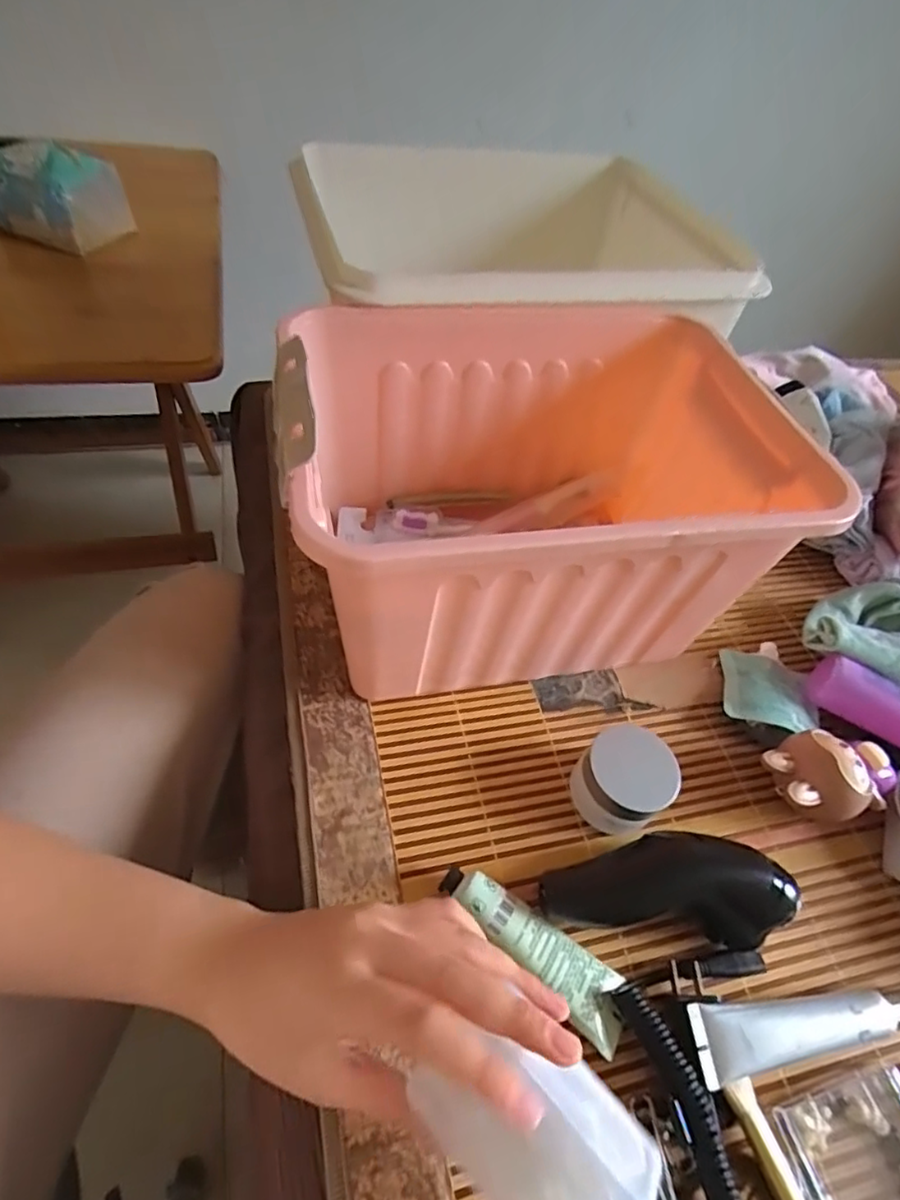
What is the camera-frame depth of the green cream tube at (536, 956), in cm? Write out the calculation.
Edges: (451, 867), (619, 1040)
Physical size parallel to the image plane ≈ 12.5 cm
Apparent size = √((619 − 451)² + (1040 − 867)²) = 241 px
Focal length ≈ 600 px
Distance = focal length × physical size ÷ apparent size = 600 × 12.5 ÷ 241 = 31.1 cm
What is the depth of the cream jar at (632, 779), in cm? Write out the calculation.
Edges: (583, 820), (663, 740)
Physical size parallel to the image plane ≈ 6.8 cm
Apparent size = √((663 − 583)² + (820 − 740)²) = 113 px
Distance = focal length × physical size ÷ apparent size = 600 × 6.8 ÷ 113 = 36.1 cm
